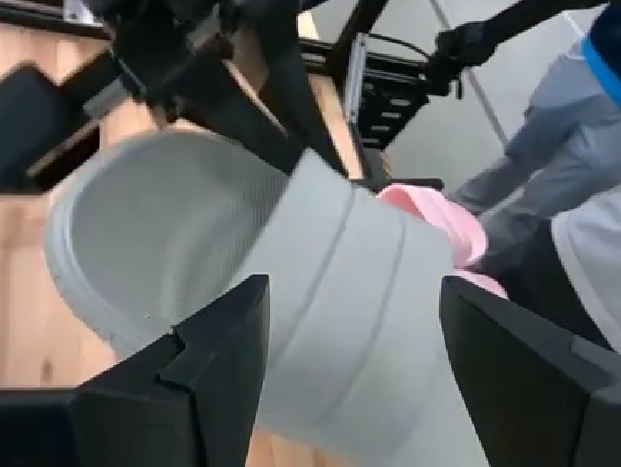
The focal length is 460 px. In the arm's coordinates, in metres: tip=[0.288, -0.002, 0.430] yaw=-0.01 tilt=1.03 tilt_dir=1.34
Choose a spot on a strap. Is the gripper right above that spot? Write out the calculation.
Strap: pixel (346, 288)
Where the gripper would land: (302, 351)
Error right in the picture ≈ 0.012 m
Error up in the picture ≈ 0.019 m
Picture right, in the arm's axes = (cos(yaw), sin(yaw)) = (cos(-0.01), sin(-0.01)) = (1.000, -0.010)
Picture up, in the arm's axes = (-sin(yaw), cos(yaw)) = (0.010, 1.000)
Move = error right × picture right + error up × picture up = 0.012 × (1.000, -0.010) + 0.019 × (0.010, 1.000) = (0.012, 0.019) m
Goal = tip + move = (0.288, -0.002) + (0.012, 0.019) = (0.300, 0.017) m
Distance to move = √(0.012² + 0.019²) = 0.022 m
Lined up (within 0.02 m)? 0.022 ≥ 0.02, so no
